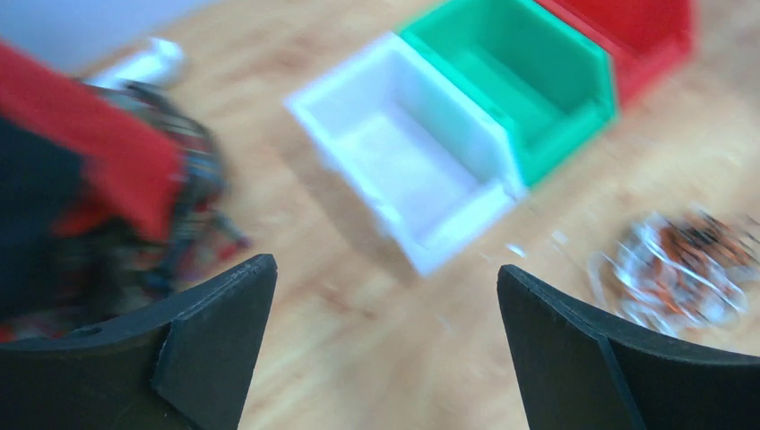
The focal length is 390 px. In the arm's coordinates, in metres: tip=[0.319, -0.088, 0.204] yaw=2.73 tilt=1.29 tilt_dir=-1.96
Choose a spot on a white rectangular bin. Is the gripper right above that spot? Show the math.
White rectangular bin: at (404, 136)
Spot straight below the gripper: (405, 333)
Offset right in the picture ≈ -0.001 m
Offset up in the picture ≈ 0.194 m
Picture right, in the arm's axes = (cos(yaw), sin(yaw)) = (cos(2.73), sin(2.73)) = (-0.916, 0.400)
Picture up, in the arm's axes = (-sin(yaw), cos(yaw)) = (-0.400, -0.916)
Move = offset right × picture right + offset up × picture up = -0.001 × (-0.916, 0.400) + 0.194 × (-0.400, -0.916) = (-0.077, -0.178) m
New position = tip + move = (0.319, -0.088) + (-0.077, -0.178) = (0.242, -0.266) m
Distance to move = √((-0.077)² + (-0.178)²) = 0.194 m
Lined up (within 0.02 m)? 0.194 ≥ 0.02, so no
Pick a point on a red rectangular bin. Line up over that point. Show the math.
Red rectangular bin: at (642, 29)
Spot straight below the gripper: (405, 333)
Offset right in the picture ≈ 0.248 m
Offset up in the picture ≈ 0.304 m
Picture right, in the arm's axes = (cos(yaw), sin(yaw)) = (cos(2.73), sin(2.73)) = (-0.916, 0.400)
Picture up, in the arm's axes = (-sin(yaw), cos(yaw)) = (-0.400, -0.916)
Move = offset right × picture right + offset up × picture up = 0.248 × (-0.916, 0.400) + 0.304 × (-0.400, -0.916) = (-0.349, -0.179) m
New position = tip + move = (0.319, -0.088) + (-0.349, -0.179) = (-0.030, -0.267) m
Distance to move = √((-0.349)² + (-0.179)²) = 0.392 m
Lined up to begin with (within 0.02 m)? 0.392 ≥ 0.02, so no
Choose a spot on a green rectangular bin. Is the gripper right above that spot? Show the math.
Green rectangular bin: at (526, 66)
Spot straight below the gripper: (405, 333)
Offset right in the picture ≈ 0.127 m
Offset up in the picture ≈ 0.264 m
Picture right, in the arm's axes = (cos(yaw), sin(yaw)) = (cos(2.73), sin(2.73)) = (-0.916, 0.400)
Picture up, in the arm's axes = (-sin(yaw), cos(yaw)) = (-0.400, -0.916)
Move = offset right × picture right + offset up × picture up = 0.127 × (-0.916, 0.400) + 0.264 × (-0.400, -0.916) = (-0.222, -0.191) m
New position = tip + move = (0.319, -0.088) + (-0.222, -0.191) = (0.097, -0.279) m
Distance to move = √((-0.222)² + (-0.191)²) = 0.293 m
Lined up (within 0.02 m)? 0.293 ≥ 0.02, so no
